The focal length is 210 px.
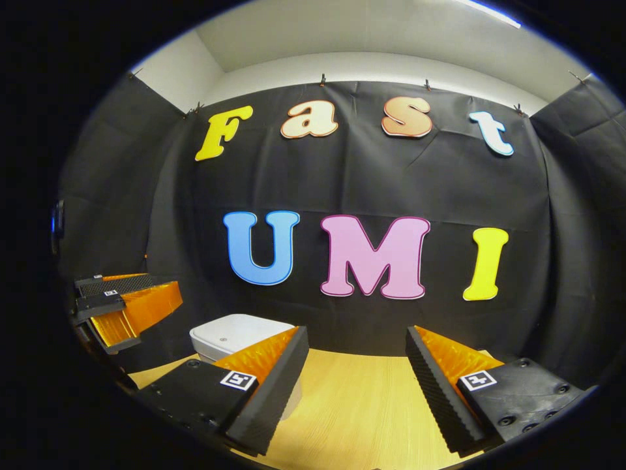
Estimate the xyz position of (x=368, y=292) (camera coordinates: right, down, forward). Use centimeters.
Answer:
(18.4, 22.3, 66.1)

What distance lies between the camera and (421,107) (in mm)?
631

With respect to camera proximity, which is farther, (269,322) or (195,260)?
(195,260)

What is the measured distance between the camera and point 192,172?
2.749 feet

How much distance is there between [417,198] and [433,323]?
1.708ft

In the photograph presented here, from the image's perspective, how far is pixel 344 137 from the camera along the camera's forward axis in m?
0.703

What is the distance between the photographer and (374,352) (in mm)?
673

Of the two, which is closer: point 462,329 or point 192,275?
point 462,329

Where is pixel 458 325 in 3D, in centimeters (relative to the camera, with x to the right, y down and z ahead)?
(53.2, 39.4, 57.7)

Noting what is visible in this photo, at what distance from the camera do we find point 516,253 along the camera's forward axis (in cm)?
51.6

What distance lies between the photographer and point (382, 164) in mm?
658

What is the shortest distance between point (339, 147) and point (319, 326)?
759mm

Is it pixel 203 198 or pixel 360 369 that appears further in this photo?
pixel 203 198

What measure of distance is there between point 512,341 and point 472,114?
1206mm

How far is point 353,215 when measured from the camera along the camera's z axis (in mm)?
669

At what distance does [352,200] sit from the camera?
67.4 cm

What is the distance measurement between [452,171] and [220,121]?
1095mm

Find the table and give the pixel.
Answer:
[356, 405]
